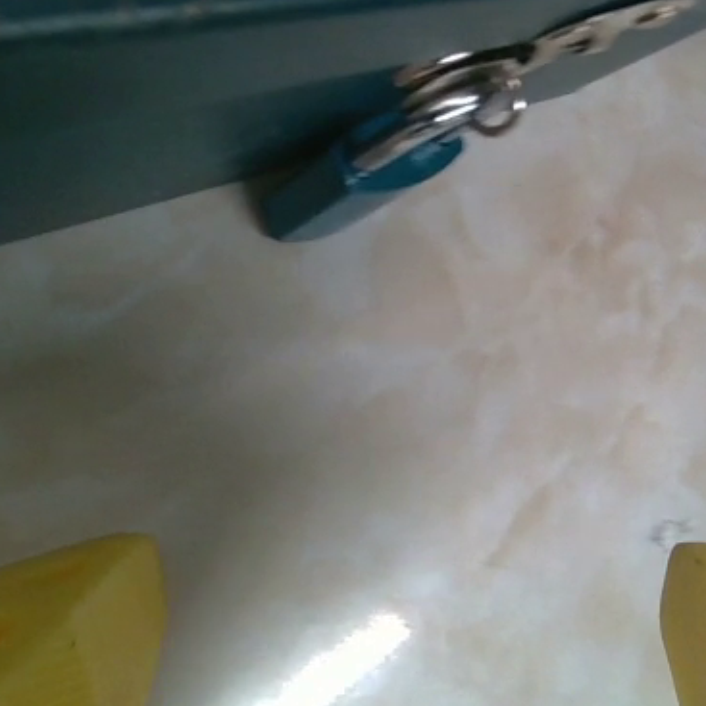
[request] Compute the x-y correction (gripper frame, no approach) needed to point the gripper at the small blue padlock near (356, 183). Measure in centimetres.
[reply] 0.8 cm to the left, then 4.1 cm up.
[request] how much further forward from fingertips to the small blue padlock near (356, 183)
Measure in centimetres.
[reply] Around 2.9 cm.
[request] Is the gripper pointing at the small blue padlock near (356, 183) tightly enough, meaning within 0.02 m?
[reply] No.
